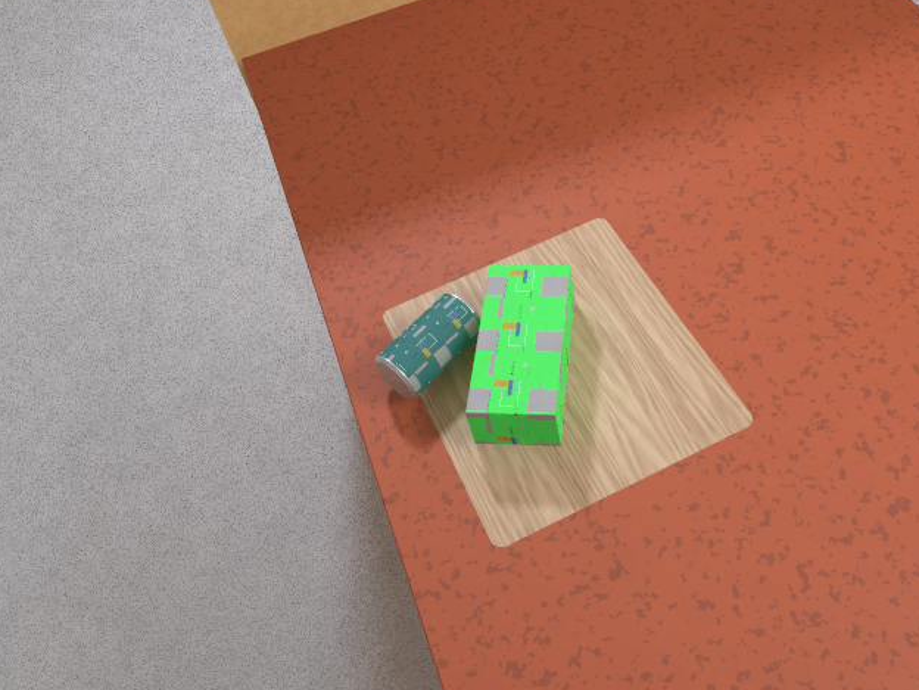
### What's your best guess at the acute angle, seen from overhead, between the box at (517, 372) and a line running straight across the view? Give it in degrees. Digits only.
82

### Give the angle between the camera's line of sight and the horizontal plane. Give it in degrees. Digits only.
53

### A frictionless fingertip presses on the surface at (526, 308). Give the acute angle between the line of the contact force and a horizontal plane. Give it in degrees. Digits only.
90

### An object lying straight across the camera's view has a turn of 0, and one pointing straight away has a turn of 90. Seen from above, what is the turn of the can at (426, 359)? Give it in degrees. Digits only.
47

